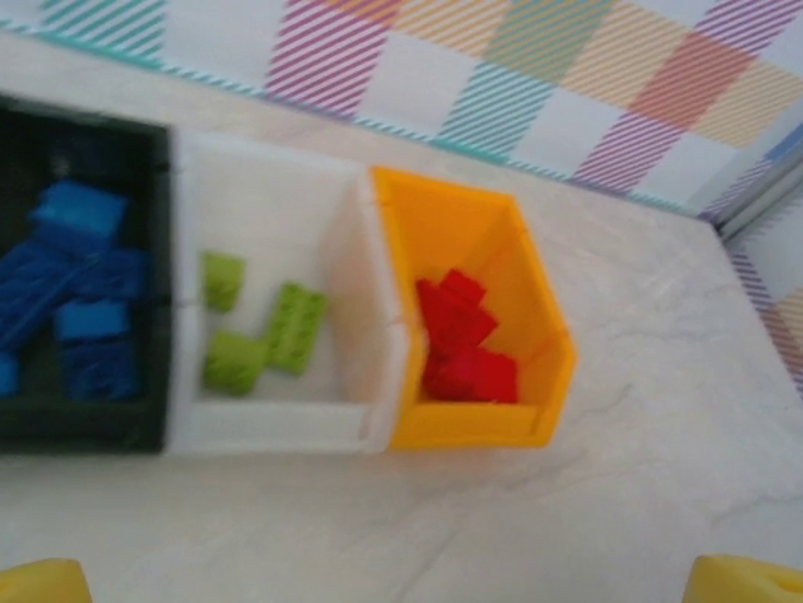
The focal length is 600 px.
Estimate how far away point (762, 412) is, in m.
0.567
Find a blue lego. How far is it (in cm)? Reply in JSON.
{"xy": [6, 303], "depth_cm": 30.3}
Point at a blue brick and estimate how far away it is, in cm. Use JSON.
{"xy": [78, 218], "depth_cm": 33.3}
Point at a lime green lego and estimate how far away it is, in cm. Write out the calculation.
Position in the image: (300, 306)
Edges: (269, 320), (315, 336)
Size in pixels = sqrt((315 - 269)^2 + (336 - 320)^2) = 49 px
Physical size ≈ 3.1 cm
Distance = focal length * physical size / size in pixels = 600 * 3.1 / 49 = 38.0 cm
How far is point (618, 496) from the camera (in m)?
0.437
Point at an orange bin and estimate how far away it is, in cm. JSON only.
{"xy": [441, 226], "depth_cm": 43.4}
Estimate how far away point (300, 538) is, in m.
0.327
